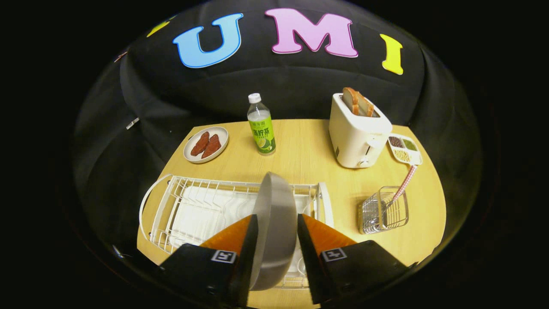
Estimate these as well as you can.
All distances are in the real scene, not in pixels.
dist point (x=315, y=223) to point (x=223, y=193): 0.30 metres
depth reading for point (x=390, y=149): 0.39 metres
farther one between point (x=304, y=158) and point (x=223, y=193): point (x=304, y=158)
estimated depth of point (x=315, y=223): 0.12 metres
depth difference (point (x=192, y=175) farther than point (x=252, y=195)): 0.07 metres
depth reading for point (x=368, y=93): 0.48 metres
